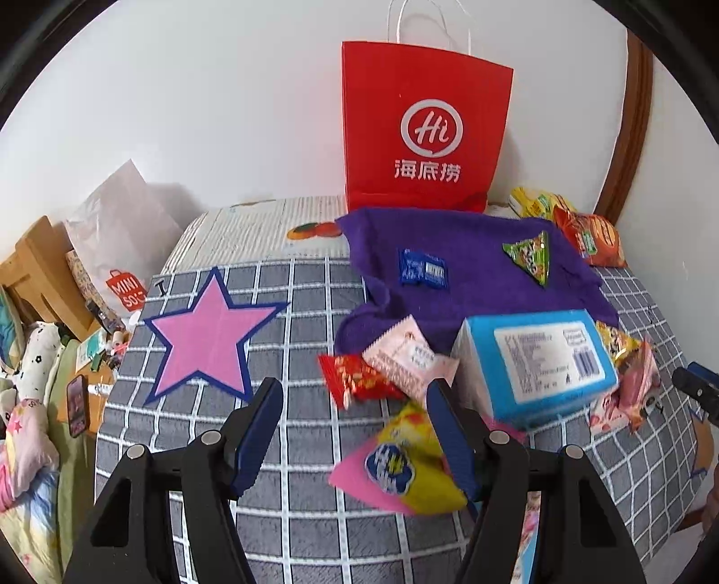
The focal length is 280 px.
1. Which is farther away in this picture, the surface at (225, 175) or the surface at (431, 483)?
The surface at (225, 175).
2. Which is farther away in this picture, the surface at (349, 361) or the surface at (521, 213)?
The surface at (521, 213).
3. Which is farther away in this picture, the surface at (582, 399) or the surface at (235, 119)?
The surface at (235, 119).
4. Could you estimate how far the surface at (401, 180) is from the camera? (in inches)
13.9 inches.
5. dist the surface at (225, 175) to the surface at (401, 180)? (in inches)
12.3 inches.
